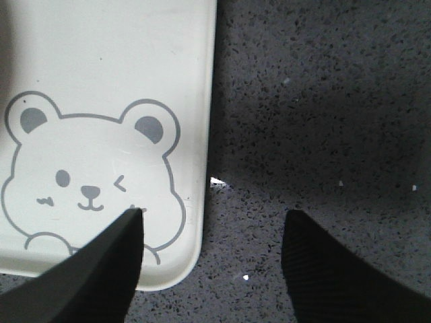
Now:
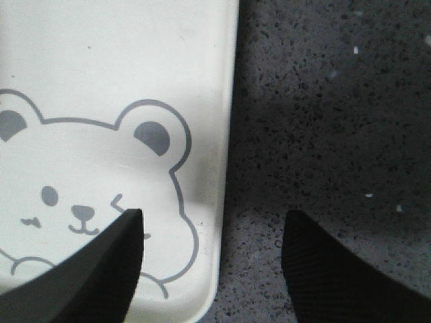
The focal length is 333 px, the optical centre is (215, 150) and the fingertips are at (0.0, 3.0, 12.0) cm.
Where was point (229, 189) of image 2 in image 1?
[210, 170]
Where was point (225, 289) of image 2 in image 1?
[208, 255]
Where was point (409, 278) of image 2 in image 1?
[353, 240]
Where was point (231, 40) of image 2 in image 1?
[210, 55]
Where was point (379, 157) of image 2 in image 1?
[323, 143]
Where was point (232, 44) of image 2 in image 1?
[211, 58]
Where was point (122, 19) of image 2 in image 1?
[127, 37]
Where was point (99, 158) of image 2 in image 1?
[105, 146]
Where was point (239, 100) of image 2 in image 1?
[217, 100]
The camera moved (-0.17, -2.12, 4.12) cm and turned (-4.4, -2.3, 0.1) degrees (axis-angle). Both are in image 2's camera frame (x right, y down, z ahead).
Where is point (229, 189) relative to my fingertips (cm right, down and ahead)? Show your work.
Match in image 1: (210, 170)
Lens distortion: small
Corrected for the turn = (210, 170) rotated by (4.4, 2.3, -0.1) degrees = (223, 144)
Shift in y = 144 − 189 = -45 px
Pixels from centre = 144 − 150 = -6 px
Depth = (focal length × move down − pixels from centre × move ahead) ÷ shift = (333 × (-2.12) − (-6) × 4.12) ÷ (-45) = (-705.96 − (-24.72)) ÷ (-45) = -681.24 ÷ (-45) = 15.1 cm
Right of the camera = (x − centre x) × depth ÷ focal length = (229 − 215) × 15.1 ÷ 333 = 0.6 cm
Down from the camera = (y − centre y) × depth ÷ focal length = (189 − 150) × 15.1 ÷ 333 = 1.8 cm
Offset = (right, down, depth) − fingertips = (0.6, 1.8, 15.1) − (0.0, 3.0, 12.0) = (0.6, -1.2, 3.1) cm
Would the fingertips close on that exact spot? no
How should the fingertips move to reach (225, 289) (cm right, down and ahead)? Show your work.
Match in image 1: (208, 255)
Lens distortion: small
Corrected for the turn = (208, 255) rotated by (4.4, 2.3, -0.1) degrees = (222, 227)
Shift in y = 227 − 289 = -62 px
Pixels from centre = 227 − 150 = 77 px
Depth = (focal length × move down − pixels from centre × move ahead) ÷ shift = (333 × (-2.12) − 77 × 4.12) ÷ (-62) = (-705.96 − 317.24) ÷ (-62) = -1023.2 ÷ (-62) = 16.5 cm
Right of the camera = (x − centre x) × depth ÷ focal length = (225 − 215) × 16.5 ÷ 333 = 0.5 cm
Down from the camera = (y − centre y) × depth ÷ focal length = (289 − 150) × 16.5 ÷ 333 = 6.9 cm
Offset = (right, down, depth) − fingertips = (0.5, 6.9, 16.5) − (0.0, 3.0, 12.0) = (0.5, 3.9, 4.5) cm
Would the fingertips close on that exact spot? no
